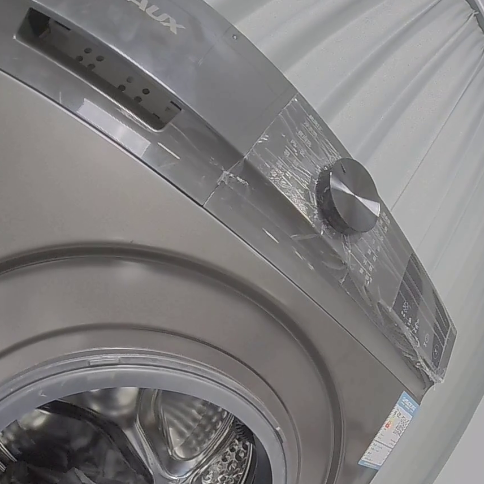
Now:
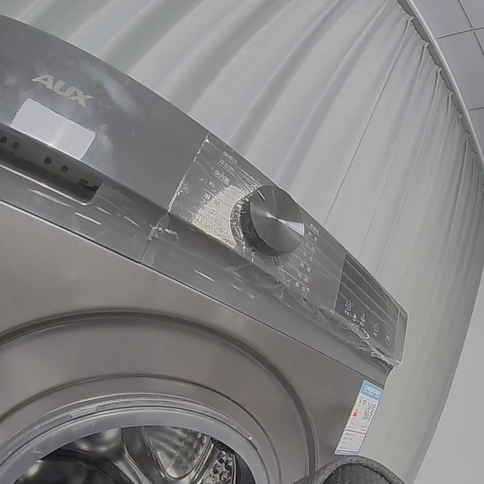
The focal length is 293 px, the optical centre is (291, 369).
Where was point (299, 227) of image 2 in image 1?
[376, 209]
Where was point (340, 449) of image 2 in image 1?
[365, 460]
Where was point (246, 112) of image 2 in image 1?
[317, 105]
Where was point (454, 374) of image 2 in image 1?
[476, 408]
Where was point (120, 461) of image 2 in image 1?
[129, 430]
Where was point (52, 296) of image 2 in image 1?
[97, 222]
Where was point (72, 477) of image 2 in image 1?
[76, 436]
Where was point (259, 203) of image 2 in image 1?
[338, 175]
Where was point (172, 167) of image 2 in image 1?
[256, 115]
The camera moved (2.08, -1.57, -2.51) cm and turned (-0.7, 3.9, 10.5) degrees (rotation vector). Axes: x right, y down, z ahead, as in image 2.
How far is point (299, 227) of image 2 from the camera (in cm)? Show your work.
Match in image 1: (376, 209)
Lens distortion: too large to triangulate
Depth by eye ≈ 24.1 cm
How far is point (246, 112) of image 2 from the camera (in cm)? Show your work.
Match in image 1: (317, 105)
Lens distortion: too large to triangulate
Depth by eye ≈ 68.3 cm
